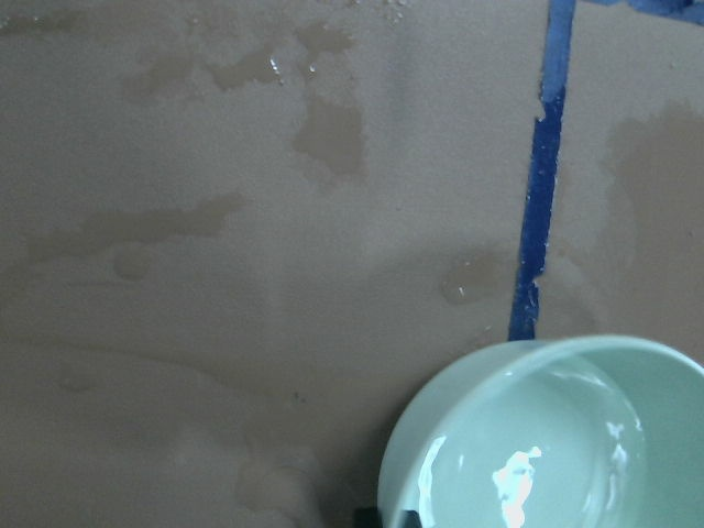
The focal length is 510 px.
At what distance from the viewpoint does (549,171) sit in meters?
0.17

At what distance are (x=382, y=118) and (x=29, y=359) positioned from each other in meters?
0.13

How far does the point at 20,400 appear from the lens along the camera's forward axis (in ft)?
0.49

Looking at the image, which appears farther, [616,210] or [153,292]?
[616,210]

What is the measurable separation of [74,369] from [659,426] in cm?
18.8

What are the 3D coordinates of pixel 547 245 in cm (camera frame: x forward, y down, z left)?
(17.7, -0.7, -6.7)

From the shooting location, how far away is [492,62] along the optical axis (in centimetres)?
16.6

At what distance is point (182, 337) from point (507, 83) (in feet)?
0.43

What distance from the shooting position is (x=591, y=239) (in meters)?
0.18

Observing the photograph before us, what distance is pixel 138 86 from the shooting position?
0.478 feet

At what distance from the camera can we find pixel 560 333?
0.596ft

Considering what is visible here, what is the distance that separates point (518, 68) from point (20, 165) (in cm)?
15.4

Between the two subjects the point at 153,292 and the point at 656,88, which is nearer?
the point at 153,292

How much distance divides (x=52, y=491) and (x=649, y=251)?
8.40 inches

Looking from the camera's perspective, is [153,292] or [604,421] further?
[604,421]

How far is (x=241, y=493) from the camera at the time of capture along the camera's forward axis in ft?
0.54

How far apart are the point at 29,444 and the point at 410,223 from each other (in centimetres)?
13.3

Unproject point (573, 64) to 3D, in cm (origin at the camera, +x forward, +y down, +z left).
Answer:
(17.1, -6.8, -7.4)

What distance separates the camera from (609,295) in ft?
0.60

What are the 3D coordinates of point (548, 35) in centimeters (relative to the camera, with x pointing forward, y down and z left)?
(16.8, -7.6, -6.4)

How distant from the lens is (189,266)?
0.15 meters
